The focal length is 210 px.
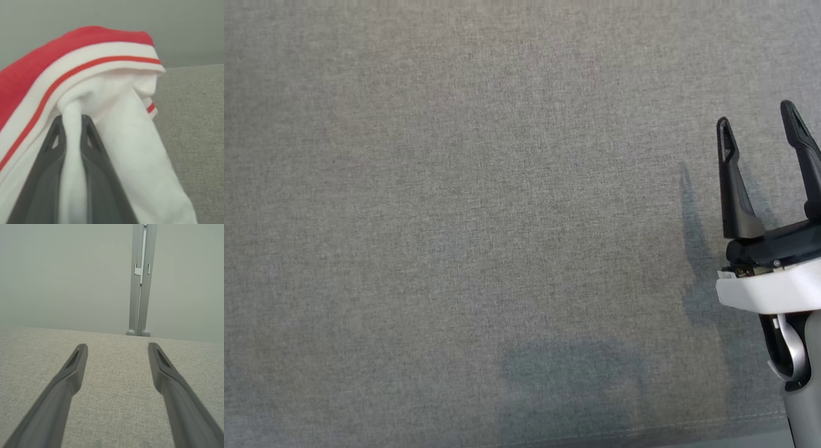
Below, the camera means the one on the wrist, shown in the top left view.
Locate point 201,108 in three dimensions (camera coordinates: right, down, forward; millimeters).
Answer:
(87, -4, 231)

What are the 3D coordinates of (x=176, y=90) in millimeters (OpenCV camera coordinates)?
(69, -24, 251)

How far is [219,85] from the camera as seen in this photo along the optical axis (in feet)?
0.82

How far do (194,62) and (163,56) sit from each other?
8.3cm

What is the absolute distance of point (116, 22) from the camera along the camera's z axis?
0.48m

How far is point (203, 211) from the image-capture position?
0.576 ft

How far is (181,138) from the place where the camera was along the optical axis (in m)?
0.21

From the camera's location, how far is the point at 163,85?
0.26 meters

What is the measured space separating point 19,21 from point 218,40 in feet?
1.53

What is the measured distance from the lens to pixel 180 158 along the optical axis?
0.20 m

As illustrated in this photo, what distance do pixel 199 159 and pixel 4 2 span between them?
47.6 centimetres

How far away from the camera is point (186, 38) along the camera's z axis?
0.53 m

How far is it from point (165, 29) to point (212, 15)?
0.301 ft

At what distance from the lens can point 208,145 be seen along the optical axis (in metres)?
0.21

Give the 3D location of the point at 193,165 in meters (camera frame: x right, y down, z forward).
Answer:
(0.067, 0.045, 0.197)

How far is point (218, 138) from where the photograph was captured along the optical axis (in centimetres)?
21.0
